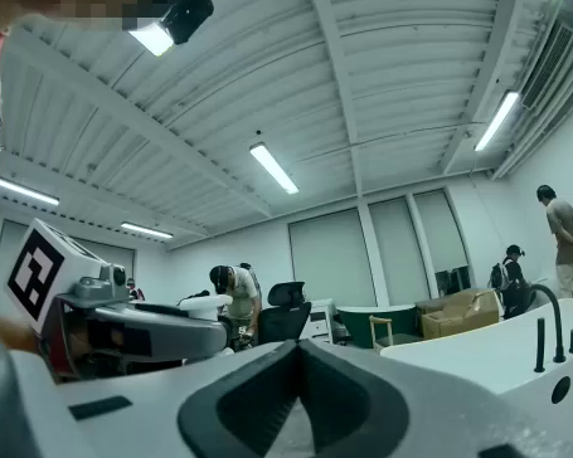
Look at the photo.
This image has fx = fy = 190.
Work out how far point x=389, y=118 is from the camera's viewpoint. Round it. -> ~2.1 m
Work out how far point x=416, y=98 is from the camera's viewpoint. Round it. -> ~1.8 m
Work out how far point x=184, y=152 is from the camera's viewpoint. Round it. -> ~2.2 m
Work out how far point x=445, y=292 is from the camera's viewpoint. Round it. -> ~2.7 m
